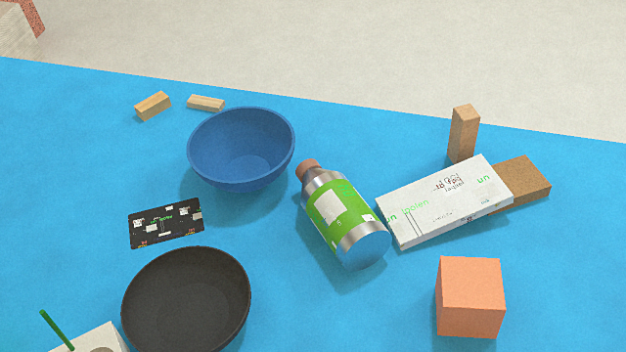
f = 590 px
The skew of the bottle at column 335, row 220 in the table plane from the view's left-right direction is 62°.
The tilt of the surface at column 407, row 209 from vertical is 81°.
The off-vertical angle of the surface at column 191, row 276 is 59°.
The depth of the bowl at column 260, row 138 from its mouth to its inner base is 0.052 metres.
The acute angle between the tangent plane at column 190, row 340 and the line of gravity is 90°.
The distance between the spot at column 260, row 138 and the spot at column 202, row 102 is 0.125 metres.
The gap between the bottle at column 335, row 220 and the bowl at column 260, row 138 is 0.011 metres.
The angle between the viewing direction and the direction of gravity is 42°.
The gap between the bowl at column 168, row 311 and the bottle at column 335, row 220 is 0.091 metres.
